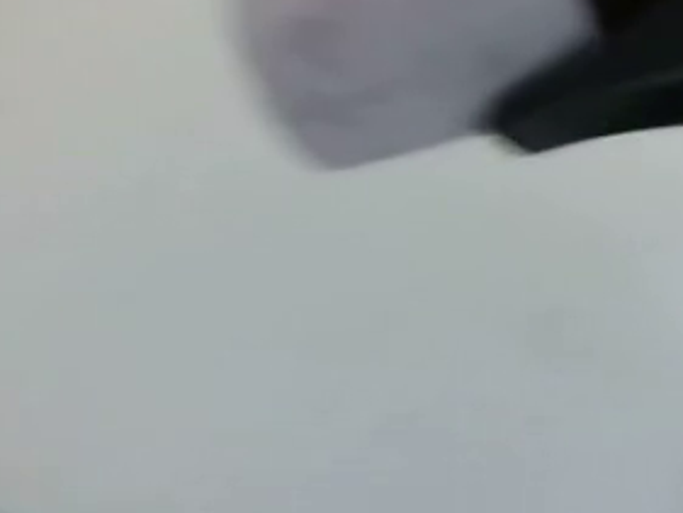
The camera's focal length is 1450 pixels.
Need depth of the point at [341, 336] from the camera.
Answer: Approx. 556 mm
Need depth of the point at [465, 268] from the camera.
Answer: Approx. 584 mm
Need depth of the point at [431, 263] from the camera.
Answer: Approx. 580 mm
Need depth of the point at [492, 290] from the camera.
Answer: Approx. 583 mm
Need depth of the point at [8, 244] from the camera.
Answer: Approx. 536 mm
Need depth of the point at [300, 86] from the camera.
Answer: Approx. 345 mm
